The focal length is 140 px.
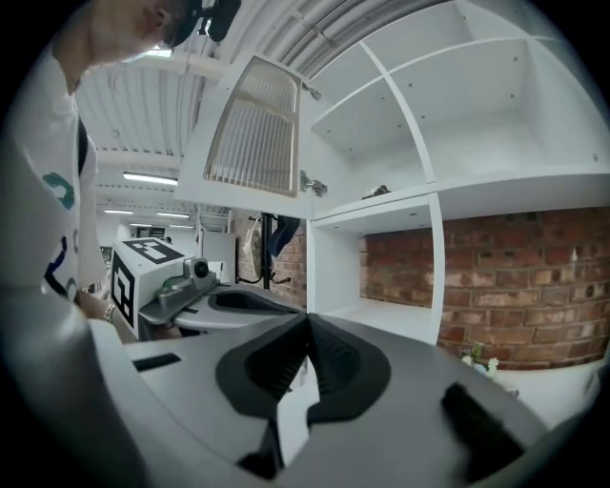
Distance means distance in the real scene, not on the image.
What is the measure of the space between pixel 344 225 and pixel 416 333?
28.8 centimetres

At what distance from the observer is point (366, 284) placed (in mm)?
558

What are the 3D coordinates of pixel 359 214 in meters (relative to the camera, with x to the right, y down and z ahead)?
(0.105, -0.055, 0.268)

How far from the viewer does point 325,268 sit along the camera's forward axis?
0.383 m

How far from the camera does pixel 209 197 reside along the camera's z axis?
0.756 feet

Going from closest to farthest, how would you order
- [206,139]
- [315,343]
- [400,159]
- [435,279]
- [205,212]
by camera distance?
[315,343] < [435,279] < [206,139] < [400,159] < [205,212]

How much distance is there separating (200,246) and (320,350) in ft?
7.706

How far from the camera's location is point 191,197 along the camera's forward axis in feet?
0.690

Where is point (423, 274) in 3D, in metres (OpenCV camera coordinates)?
(0.389, 0.107, 0.393)

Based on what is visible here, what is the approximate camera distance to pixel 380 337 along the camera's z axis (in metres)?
0.061

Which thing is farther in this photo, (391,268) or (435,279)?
(391,268)

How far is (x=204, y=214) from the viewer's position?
8.076ft

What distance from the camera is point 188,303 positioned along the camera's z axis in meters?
0.102

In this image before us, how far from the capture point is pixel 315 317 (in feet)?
0.329

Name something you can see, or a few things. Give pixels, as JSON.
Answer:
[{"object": "cup", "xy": [378, 192]}]

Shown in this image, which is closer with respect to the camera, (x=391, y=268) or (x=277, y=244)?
(x=391, y=268)

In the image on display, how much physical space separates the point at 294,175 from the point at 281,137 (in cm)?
11.9

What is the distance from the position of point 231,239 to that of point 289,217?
187.9cm
